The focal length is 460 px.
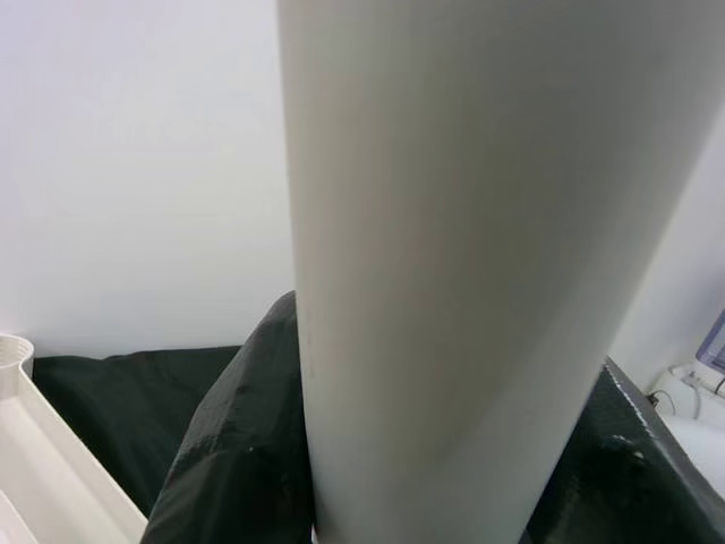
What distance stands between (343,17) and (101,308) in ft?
1.661

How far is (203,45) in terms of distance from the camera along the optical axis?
17.04 inches

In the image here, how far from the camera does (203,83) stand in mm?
446

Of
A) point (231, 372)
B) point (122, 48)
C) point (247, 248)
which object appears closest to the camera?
point (231, 372)

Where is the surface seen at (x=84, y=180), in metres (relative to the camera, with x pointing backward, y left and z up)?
(-0.417, 0.260, 0.079)

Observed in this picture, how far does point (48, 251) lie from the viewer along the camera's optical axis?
0.419m

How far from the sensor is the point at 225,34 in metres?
0.440

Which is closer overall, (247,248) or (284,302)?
(284,302)

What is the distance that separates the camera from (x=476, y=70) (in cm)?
4.5

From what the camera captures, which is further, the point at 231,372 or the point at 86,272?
the point at 86,272

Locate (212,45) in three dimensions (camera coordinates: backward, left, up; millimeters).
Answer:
(-437, 150, 211)

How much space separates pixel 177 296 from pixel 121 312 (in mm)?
58

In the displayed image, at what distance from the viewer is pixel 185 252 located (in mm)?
503

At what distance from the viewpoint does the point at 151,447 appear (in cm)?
43.8

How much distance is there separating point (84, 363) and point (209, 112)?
291mm

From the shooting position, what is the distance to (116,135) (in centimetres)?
41.9

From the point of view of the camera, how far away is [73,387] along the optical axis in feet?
1.530

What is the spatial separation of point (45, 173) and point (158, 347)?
0.217m

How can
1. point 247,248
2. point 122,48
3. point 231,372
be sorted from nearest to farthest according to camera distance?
point 231,372 → point 122,48 → point 247,248

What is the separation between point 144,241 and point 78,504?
24.1 cm

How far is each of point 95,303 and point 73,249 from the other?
0.198 feet

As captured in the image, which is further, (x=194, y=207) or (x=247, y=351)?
(x=194, y=207)

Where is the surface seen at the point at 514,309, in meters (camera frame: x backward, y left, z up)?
(-0.055, -0.017, -0.005)
